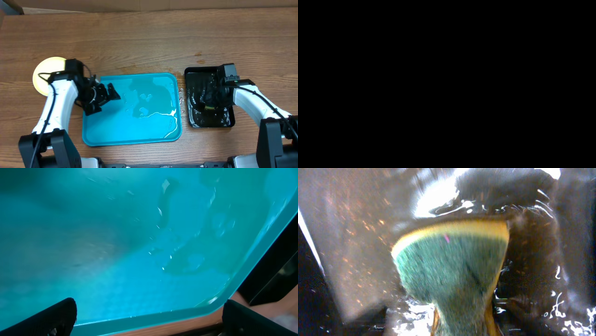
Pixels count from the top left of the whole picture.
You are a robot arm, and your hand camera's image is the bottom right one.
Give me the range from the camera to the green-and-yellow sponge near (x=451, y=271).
0.075 meters
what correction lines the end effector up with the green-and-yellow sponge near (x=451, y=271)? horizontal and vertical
Right 0.003 meters, up 0.031 meters
